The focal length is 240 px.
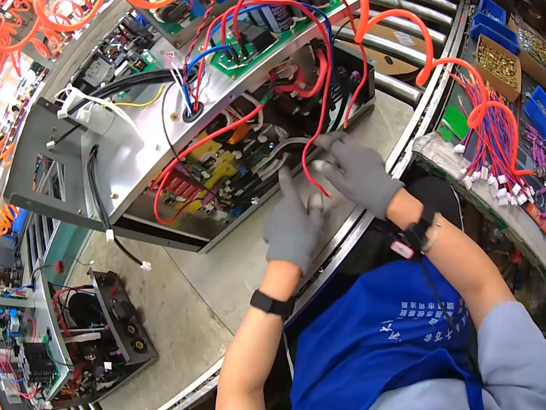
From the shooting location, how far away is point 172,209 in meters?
0.391

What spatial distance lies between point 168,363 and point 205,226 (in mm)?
356

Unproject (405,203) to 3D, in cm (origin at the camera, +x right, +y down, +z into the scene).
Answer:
(18.6, -0.1, 30.2)

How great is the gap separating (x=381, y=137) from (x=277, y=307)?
369 mm

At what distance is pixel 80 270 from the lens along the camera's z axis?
69.7 cm

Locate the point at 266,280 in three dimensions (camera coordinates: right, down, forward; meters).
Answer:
(-0.008, 0.107, 0.332)

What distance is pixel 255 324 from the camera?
29.9 cm

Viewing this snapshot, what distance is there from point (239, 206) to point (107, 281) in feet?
1.343

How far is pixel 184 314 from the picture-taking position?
1.573ft

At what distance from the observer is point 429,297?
33.4 centimetres

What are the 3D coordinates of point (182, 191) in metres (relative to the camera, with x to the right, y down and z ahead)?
(-0.132, -0.020, 0.340)

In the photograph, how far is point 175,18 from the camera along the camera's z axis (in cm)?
24.5

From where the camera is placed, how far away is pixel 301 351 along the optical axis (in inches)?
17.89

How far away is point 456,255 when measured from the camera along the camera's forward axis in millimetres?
268

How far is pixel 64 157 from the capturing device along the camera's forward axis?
277 mm
